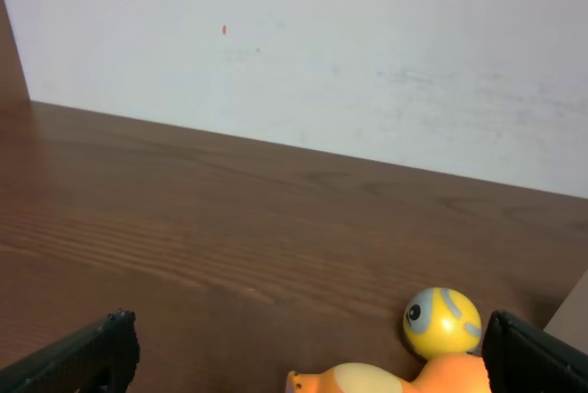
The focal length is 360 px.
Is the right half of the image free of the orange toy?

no

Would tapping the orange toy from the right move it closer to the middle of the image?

yes

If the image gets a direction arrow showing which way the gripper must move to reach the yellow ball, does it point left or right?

right

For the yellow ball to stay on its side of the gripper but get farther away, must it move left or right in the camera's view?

right

